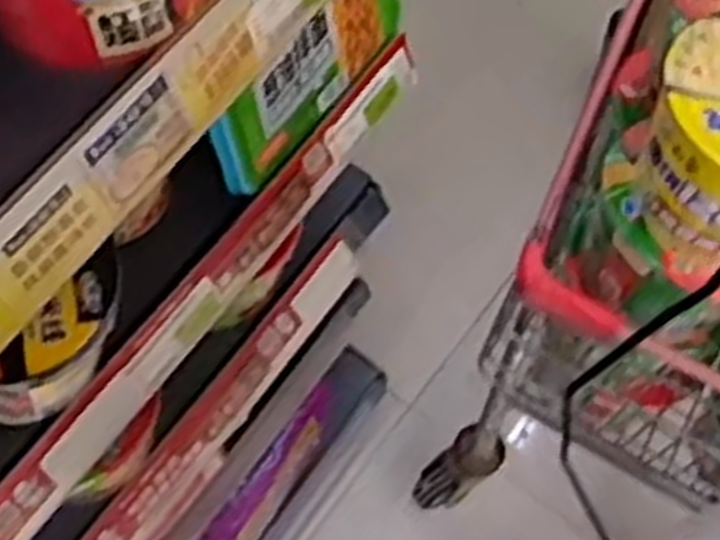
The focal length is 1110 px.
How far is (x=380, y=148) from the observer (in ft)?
5.96

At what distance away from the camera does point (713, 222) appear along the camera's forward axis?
2.188 ft

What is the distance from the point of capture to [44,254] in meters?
0.48

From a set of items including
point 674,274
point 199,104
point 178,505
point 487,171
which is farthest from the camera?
point 487,171

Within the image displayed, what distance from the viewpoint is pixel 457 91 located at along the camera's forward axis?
1.82 metres

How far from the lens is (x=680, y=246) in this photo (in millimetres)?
709

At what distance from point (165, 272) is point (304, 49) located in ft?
0.54

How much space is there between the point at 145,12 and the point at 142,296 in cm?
25.4

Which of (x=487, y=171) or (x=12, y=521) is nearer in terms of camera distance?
(x=12, y=521)

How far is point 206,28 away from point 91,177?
89mm

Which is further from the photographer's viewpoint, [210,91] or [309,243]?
[309,243]

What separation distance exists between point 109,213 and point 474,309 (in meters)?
1.37

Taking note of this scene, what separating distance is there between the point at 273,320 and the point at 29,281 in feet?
1.52

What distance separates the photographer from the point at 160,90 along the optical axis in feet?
1.65

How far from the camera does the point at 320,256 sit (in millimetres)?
963

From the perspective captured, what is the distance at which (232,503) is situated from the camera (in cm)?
115.6

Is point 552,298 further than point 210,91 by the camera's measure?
Yes

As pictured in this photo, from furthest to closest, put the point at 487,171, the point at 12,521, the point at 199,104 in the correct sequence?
the point at 487,171 > the point at 12,521 > the point at 199,104

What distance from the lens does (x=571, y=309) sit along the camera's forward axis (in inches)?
30.04

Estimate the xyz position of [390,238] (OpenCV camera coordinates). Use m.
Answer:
(0.049, -0.052, 1.803)

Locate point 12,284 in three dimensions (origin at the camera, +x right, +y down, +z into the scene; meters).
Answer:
(-0.148, 0.006, 0.474)

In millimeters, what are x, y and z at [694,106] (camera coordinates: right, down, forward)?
(195, -95, 642)

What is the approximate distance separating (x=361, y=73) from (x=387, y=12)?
0.05m
